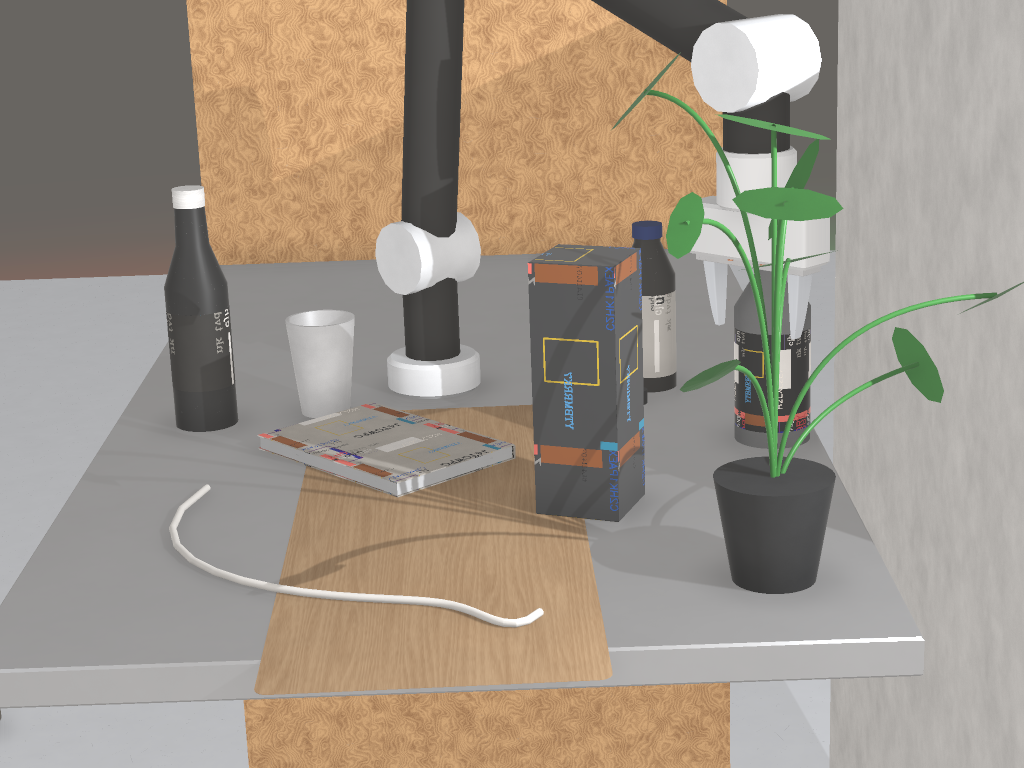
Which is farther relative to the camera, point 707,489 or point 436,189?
point 436,189

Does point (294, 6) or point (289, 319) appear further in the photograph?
point (294, 6)

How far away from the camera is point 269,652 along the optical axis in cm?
134.5

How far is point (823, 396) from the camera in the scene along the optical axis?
464.4cm

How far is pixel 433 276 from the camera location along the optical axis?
189.6cm

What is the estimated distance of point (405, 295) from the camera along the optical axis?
1.926 metres

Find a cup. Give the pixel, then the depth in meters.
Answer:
[322, 359], 1.851 meters

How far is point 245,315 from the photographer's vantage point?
7.500ft

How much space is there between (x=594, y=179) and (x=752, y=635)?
4.151ft

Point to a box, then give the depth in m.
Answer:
(587,380), 1.544 m

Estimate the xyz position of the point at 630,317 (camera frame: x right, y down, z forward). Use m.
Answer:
(0.096, -0.054, 1.558)

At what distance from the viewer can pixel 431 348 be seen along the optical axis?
1.928 metres

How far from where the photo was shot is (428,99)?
1.844 metres

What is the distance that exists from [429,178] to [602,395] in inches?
16.50

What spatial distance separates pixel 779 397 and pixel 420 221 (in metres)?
0.407

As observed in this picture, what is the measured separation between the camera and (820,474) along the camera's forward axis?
142.1 cm

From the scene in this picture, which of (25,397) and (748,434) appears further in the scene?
(25,397)

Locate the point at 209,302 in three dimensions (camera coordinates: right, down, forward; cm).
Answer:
(-28.5, -7.7, 181.6)

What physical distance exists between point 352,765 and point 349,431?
3.616ft
